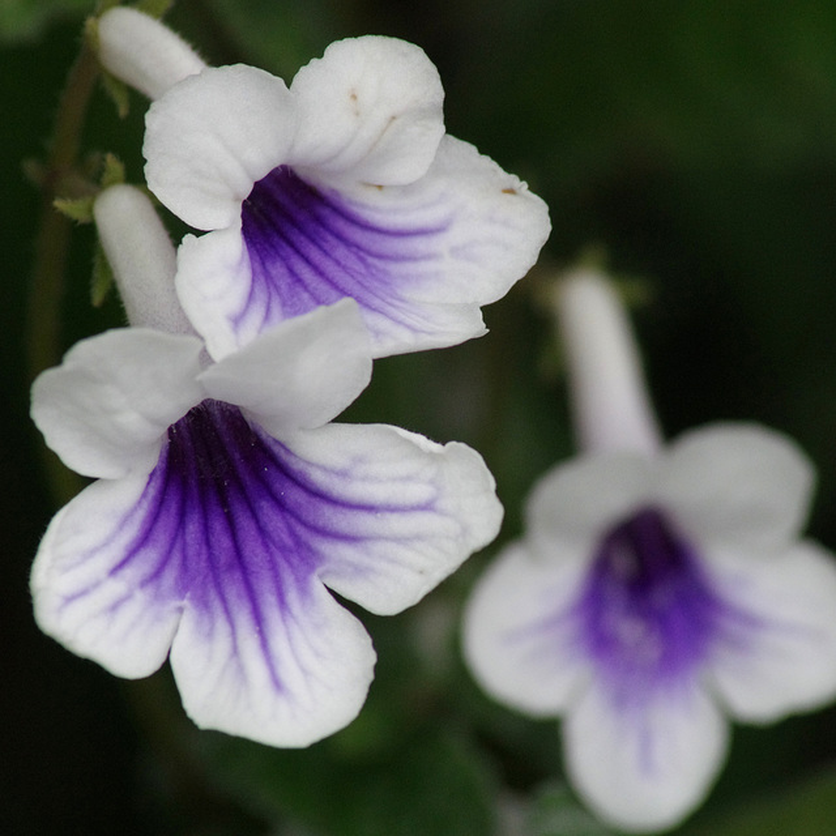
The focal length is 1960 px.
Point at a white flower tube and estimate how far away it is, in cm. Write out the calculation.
Pixel: (604, 367)
Edges: (578, 269), (626, 450)
Size in pixels = √((626 − 578)² + (450 − 269)²) = 187 px
Actual size ≈ 1.2 cm
Distance = focal length × actual size / size in pixels = 1960 × 1.2 / 187 = 12.6 cm
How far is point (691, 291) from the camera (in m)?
0.165
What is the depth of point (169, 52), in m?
0.091
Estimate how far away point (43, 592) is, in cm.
8.5
